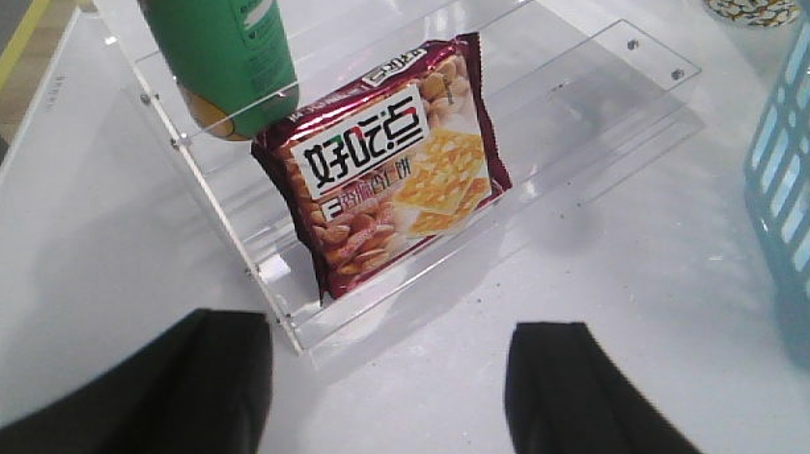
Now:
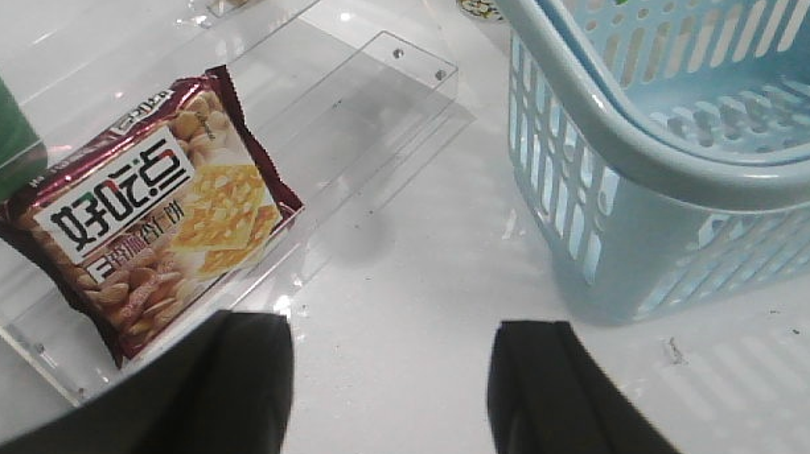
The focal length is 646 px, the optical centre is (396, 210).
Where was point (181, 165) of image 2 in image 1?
[419, 124]
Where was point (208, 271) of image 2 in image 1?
[416, 230]
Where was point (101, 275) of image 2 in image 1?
[330, 214]
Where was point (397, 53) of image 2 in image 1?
[631, 44]
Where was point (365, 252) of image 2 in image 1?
[567, 244]
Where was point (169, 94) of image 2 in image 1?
[422, 53]
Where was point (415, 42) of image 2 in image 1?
[656, 36]
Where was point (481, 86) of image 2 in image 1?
[719, 93]
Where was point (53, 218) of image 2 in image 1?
[305, 153]
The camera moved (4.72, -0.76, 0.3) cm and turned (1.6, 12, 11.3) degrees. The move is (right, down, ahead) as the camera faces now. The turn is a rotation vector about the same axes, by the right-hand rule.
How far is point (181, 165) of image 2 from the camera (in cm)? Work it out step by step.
In image 1: (419, 124)
Lens distortion: small
Without the rotation = (419, 124) rotated by (-1.6, -12, -11.3) degrees = (268, 152)
Parallax in x = 268 - 181 = 87 px
Pixels from centre = 268 - 396 = -128 px
Depth = (focal length × move right - pixels from centre × move ahead) / parallax = (646 × 4.72 - (-128) × 0.3) / 87 = (3049.12 - (-38.4)) / 87 = 3087.52 / 87 = 35.5 cm
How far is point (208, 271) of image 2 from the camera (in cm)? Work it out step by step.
In image 1: (416, 230)
Lens distortion: small
Without the rotation = (416, 230) rotated by (-1.6, -12, -11.3) degrees = (286, 258)
Parallax in x = 286 - 208 = 78 px
Pixels from centre = 286 - 396 = -110 px
Depth = (focal length × move right - pixels from centre × move ahead) / parallax = (646 × 4.72 - (-110) × 0.3) / 78 = (3049.12 - (-33)) / 78 = 3082.12 / 78 = 39.5 cm
